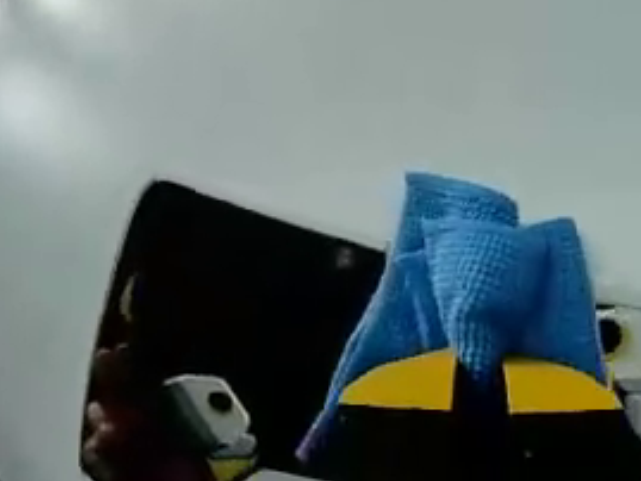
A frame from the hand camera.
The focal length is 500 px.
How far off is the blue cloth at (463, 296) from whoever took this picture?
10.3 cm
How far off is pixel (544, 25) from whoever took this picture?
14.3 cm
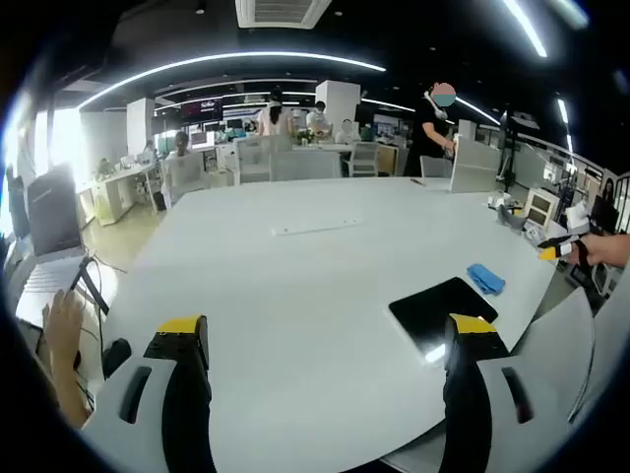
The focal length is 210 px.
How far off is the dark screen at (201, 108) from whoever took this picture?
199.2 cm
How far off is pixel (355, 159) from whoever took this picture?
269.2 cm
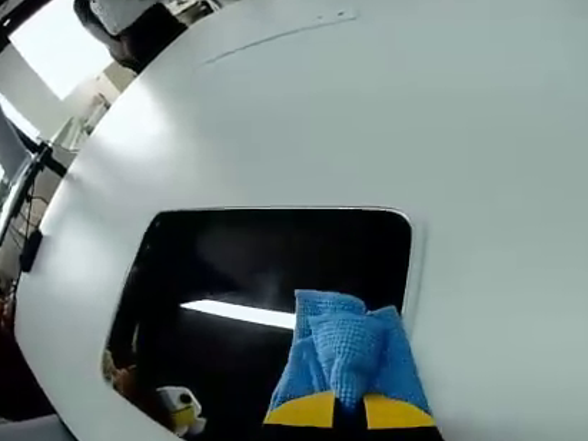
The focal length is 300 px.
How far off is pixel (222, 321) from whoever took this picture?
16.9 cm
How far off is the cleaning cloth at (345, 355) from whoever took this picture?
9.7 cm
